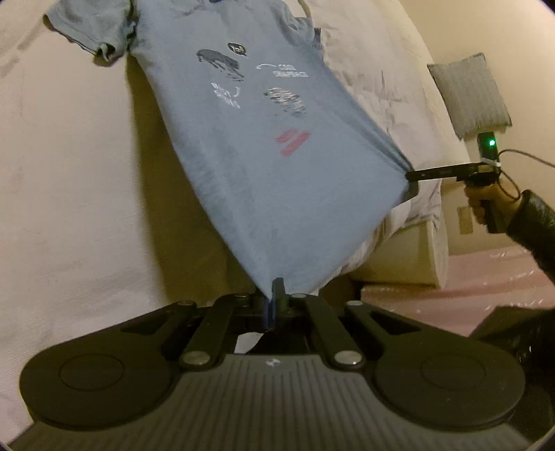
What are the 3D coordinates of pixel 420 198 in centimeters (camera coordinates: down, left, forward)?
(-9.3, -51.0, 80.8)

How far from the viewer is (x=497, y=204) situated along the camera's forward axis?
28.6 cm

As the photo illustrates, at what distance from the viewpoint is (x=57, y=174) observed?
0.521ft

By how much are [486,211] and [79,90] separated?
22.08 inches

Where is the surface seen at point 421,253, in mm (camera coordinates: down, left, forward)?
(128, -650, 1022)

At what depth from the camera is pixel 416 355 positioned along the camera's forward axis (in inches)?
2.20

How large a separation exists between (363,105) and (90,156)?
2.101ft

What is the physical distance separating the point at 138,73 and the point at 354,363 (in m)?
0.307

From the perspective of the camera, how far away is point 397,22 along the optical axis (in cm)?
96.4

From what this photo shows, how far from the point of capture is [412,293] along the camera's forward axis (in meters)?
1.177

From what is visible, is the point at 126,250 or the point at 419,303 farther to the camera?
the point at 419,303

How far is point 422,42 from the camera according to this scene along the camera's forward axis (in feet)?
3.218

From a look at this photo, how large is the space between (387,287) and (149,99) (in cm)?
140.2

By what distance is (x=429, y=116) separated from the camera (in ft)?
3.201

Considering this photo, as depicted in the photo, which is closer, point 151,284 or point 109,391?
point 109,391

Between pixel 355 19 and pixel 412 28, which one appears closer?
pixel 355 19

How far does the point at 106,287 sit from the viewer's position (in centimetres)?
17.8
